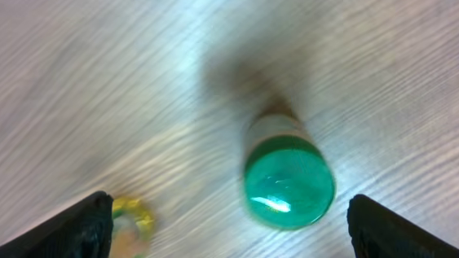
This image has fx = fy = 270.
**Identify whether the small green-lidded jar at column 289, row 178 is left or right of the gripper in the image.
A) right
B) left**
A

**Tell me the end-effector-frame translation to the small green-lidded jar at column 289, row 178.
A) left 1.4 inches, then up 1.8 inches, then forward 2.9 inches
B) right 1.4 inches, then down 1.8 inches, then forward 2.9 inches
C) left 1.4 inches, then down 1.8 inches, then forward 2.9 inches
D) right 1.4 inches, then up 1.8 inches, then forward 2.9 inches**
B

